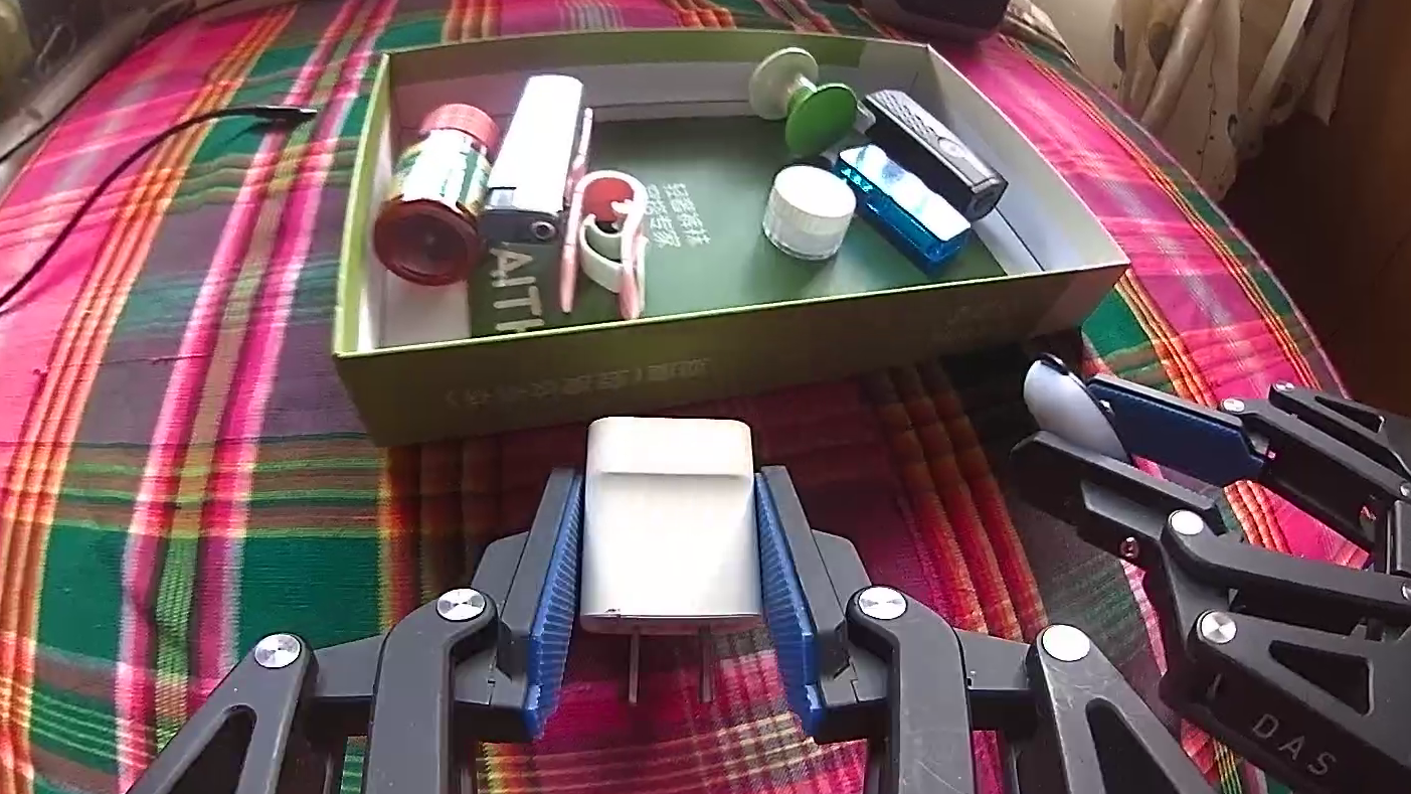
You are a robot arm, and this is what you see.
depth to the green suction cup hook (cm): 22.9
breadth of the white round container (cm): 2.7
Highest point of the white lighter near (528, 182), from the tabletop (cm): 3.1
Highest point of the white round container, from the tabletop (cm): 2.2
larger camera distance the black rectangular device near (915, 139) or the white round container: black rectangular device
